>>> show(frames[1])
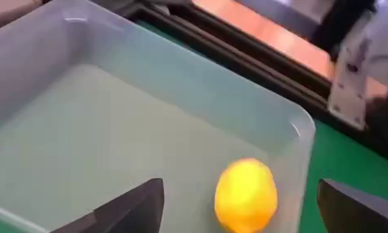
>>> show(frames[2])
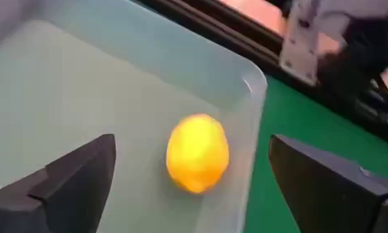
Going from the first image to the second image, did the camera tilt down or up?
down
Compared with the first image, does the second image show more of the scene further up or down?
down
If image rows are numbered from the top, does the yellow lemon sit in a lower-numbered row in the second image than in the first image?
yes
